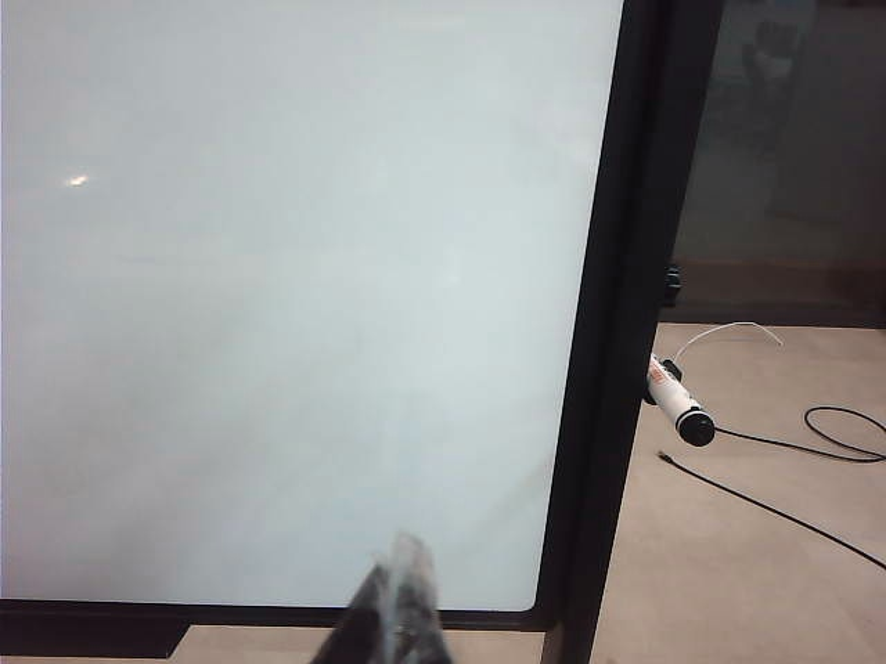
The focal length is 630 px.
left or right of the gripper, the white cylinder at (677, 399)? Tell me briefly.
Aligning the TCP with the white cylinder at (677, 399) requires a shift to the right.
Work out how far the gripper fingertips are from the whiteboard at (306, 277). Report lengths in centimeters. Tell me briefly.
Right now, the whiteboard at (306, 277) is 21.9 cm from the gripper tips.
In this picture, how far from the camera is the white cylinder at (677, 399) (centimeters)? Tell me briefly.
From the lens, the white cylinder at (677, 399) is about 28.7 cm away.
